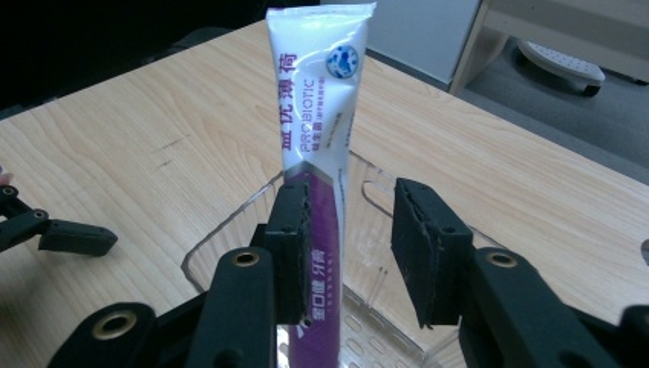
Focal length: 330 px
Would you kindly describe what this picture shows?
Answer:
A white and purple toothpaste tube stands upright in a clear plastic container on a light wooden table, with black gripper jaws in the foreground.
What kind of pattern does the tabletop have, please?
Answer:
Light wood grain
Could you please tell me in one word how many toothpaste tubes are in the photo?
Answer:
One
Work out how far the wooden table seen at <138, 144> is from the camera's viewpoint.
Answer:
~32.1 cm.
